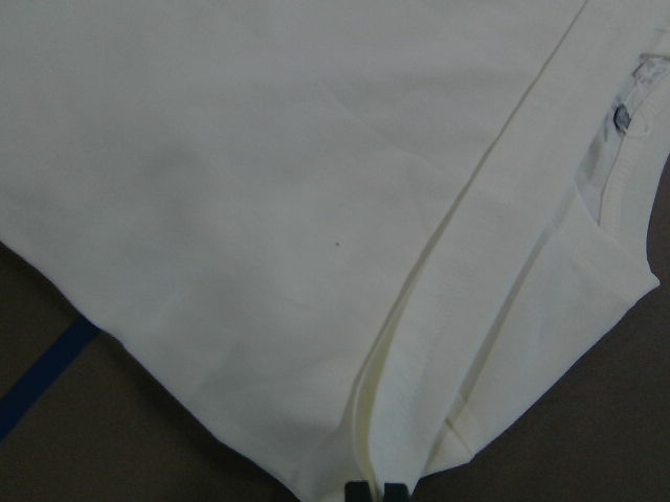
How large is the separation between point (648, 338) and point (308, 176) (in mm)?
183

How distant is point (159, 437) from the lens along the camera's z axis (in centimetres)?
17.8

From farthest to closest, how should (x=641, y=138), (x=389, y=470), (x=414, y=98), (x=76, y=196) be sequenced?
(x=641, y=138), (x=414, y=98), (x=76, y=196), (x=389, y=470)

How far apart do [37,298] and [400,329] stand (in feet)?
0.465

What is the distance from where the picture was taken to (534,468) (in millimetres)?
203

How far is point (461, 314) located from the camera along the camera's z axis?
0.208 m

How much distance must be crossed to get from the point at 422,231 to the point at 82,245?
14.4 cm

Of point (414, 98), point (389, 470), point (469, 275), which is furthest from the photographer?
point (414, 98)

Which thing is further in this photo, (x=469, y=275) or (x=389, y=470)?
(x=469, y=275)

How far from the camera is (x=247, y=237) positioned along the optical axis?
203 mm

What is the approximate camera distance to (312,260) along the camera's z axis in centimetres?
20.7

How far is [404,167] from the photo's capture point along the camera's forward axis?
0.765 feet

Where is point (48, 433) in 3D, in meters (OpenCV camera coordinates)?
(-0.102, 0.065, 0.171)

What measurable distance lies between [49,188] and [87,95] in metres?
0.046

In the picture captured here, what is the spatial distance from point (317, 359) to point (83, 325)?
9.0 centimetres

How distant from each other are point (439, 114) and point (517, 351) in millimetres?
123

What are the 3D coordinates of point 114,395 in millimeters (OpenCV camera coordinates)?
(-82, 54, 179)

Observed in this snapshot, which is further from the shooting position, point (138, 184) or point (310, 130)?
point (310, 130)

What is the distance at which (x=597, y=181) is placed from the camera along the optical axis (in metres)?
0.256

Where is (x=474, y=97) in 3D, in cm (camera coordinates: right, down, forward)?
(7.3, -8.0, 25.6)

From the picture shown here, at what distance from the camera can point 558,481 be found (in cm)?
20.3

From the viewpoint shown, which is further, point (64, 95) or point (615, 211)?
point (615, 211)

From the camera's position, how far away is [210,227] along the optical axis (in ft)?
0.659
